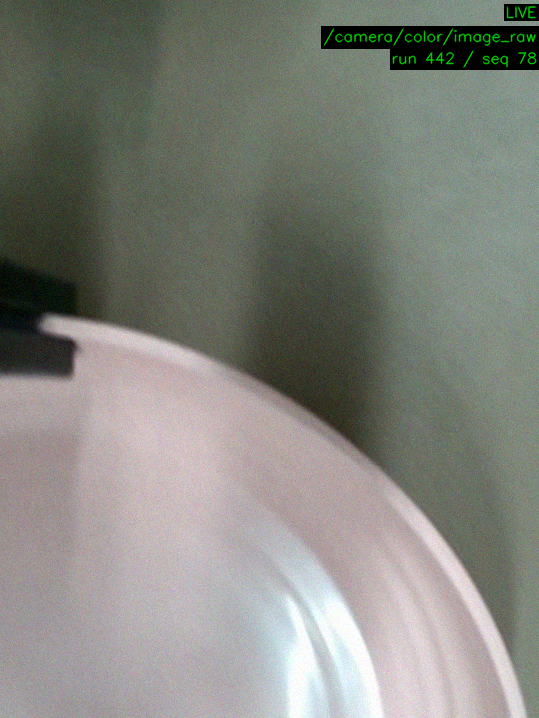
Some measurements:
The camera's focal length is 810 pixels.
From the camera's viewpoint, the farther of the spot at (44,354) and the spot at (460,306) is the spot at (460,306).
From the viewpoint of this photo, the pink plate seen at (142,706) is 185 millimeters away.
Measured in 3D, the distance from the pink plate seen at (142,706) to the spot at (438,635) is 71 millimeters.
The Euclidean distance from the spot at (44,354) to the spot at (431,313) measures 88 millimeters.
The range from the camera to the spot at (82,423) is 173 millimeters.
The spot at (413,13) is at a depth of 188 millimeters.
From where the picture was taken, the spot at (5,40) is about 206 millimeters away.
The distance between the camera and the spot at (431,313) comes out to 187 millimeters.
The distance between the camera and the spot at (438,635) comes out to 166 millimeters.
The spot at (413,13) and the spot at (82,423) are 120 millimeters apart.
